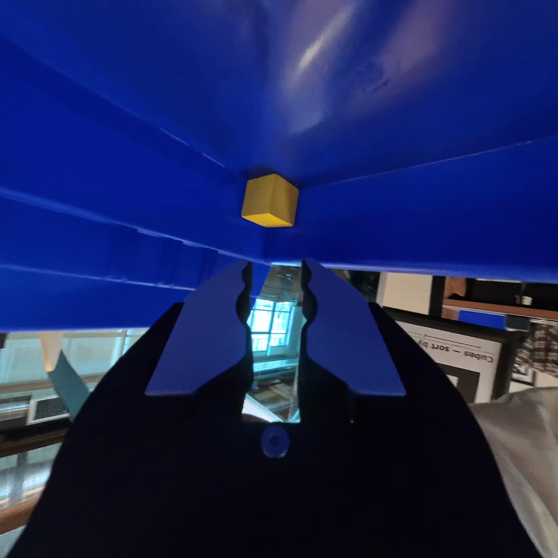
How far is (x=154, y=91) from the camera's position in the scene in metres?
0.091

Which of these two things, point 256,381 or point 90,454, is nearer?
point 90,454

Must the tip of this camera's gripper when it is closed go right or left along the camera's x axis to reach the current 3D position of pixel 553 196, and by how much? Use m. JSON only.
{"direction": "right", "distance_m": 0.095}

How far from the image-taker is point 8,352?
3385 millimetres

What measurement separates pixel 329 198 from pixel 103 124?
11.2 cm

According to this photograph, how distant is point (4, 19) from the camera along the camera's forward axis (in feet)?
0.233

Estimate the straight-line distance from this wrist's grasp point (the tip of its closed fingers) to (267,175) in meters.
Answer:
0.053

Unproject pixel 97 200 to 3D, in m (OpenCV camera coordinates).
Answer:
(-0.078, -0.034, 0.101)

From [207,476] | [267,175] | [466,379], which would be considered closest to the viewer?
[207,476]

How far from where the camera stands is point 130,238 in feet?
0.368

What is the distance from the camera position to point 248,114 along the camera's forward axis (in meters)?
0.095

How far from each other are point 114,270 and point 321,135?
0.112m

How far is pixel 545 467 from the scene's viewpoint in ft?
0.657

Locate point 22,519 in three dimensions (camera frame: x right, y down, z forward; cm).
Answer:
(-202.9, 189.8, 185.0)

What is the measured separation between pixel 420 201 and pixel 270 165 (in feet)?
0.258

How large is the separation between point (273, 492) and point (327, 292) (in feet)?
0.226

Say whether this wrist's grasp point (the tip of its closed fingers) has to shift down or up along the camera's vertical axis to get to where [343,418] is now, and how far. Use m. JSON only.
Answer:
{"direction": "down", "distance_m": 0.043}

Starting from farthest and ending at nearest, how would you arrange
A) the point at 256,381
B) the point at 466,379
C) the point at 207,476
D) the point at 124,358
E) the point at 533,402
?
1. the point at 256,381
2. the point at 466,379
3. the point at 533,402
4. the point at 124,358
5. the point at 207,476

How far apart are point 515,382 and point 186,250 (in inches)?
103.50

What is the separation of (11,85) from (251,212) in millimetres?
101

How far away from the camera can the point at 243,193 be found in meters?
0.152

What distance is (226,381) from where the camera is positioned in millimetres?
66

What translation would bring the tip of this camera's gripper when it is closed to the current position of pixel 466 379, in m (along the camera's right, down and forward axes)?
(0.373, 0.208, 0.320)

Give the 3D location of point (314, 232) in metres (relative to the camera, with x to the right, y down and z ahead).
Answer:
(0.022, -0.028, 0.142)

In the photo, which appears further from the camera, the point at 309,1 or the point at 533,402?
the point at 533,402

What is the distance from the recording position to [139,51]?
0.075m

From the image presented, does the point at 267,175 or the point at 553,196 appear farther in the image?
the point at 267,175
